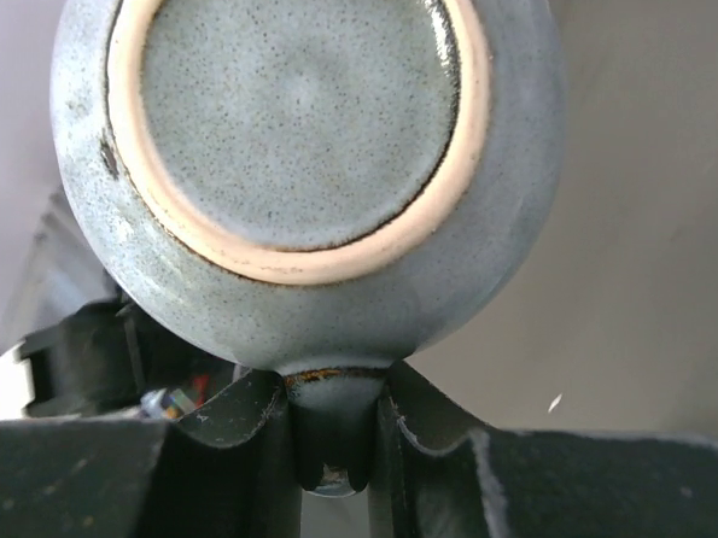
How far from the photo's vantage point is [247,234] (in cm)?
8.2

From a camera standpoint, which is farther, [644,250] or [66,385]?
[66,385]

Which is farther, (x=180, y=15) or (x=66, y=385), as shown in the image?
(x=66, y=385)

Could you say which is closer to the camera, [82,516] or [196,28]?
[82,516]

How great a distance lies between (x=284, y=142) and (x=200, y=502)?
0.059 m

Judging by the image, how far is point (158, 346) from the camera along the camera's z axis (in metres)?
0.414

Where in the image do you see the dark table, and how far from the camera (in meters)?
(638,276), 0.298 meters

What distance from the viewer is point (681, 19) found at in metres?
0.290

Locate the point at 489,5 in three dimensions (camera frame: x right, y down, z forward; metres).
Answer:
(0.022, -0.045, 0.081)

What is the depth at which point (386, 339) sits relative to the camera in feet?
0.301

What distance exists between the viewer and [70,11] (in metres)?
0.084

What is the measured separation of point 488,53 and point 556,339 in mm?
276

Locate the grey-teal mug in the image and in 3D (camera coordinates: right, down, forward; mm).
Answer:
(307,132), at (-9, -24, 83)

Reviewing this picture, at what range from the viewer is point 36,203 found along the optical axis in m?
0.596

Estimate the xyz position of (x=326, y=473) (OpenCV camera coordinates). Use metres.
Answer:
(-0.007, 0.044, 0.102)

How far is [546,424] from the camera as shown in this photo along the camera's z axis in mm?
321

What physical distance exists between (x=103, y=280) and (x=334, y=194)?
55.2 centimetres

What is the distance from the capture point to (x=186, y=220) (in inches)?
3.17

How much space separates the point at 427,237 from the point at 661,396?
28.3 cm
